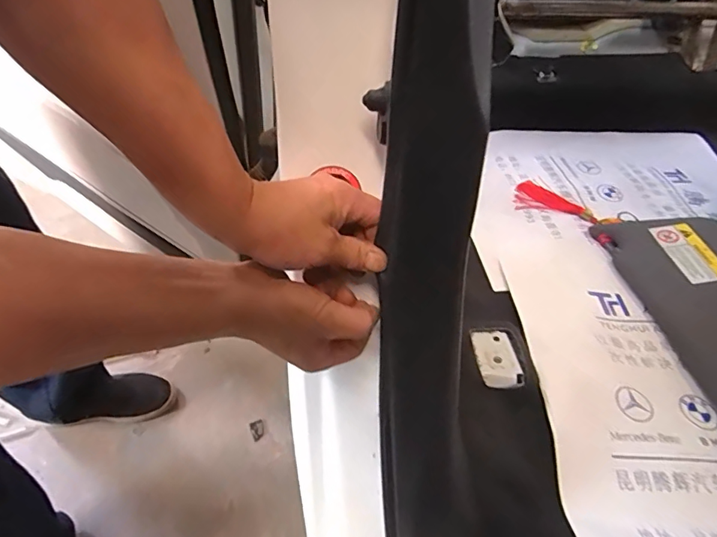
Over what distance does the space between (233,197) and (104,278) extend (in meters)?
0.096

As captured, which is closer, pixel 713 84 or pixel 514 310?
pixel 514 310

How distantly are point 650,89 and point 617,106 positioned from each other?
9.4cm

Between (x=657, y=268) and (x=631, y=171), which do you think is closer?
(x=657, y=268)

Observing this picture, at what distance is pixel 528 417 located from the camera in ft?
1.785

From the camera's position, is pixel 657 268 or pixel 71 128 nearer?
pixel 71 128

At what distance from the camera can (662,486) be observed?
0.515 metres

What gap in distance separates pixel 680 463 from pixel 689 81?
91.0 centimetres

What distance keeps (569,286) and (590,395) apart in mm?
200

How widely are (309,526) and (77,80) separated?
0.434 m

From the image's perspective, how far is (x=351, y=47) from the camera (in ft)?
1.154

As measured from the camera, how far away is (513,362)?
58.1cm

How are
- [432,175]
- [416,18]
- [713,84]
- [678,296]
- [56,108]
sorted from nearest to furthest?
1. [416,18]
2. [432,175]
3. [56,108]
4. [678,296]
5. [713,84]

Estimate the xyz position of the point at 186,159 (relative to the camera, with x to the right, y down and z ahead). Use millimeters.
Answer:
(-108, -69, 303)

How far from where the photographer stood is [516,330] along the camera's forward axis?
2.046 ft

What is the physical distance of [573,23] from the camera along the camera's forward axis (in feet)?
3.534

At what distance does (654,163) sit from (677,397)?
1.868ft

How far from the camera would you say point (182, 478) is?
0.941 m

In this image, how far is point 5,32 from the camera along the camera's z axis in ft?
0.860

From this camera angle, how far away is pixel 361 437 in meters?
0.458

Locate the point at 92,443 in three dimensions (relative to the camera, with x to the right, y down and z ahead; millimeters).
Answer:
(-537, 354, 973)

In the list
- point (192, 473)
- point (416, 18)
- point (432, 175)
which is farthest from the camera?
point (192, 473)

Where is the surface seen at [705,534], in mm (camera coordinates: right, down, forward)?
(352, 271, 488)
